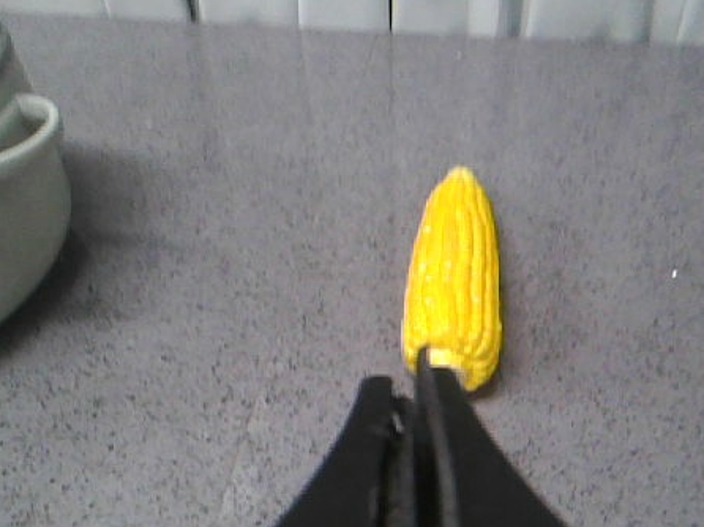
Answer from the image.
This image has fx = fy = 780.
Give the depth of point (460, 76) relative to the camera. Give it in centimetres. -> About 66.7 cm
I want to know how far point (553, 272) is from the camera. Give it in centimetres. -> About 47.3 cm
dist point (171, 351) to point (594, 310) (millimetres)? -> About 240 mm
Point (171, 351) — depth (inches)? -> About 17.2 in
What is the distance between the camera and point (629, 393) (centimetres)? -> About 40.1 cm
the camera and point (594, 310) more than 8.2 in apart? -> Yes
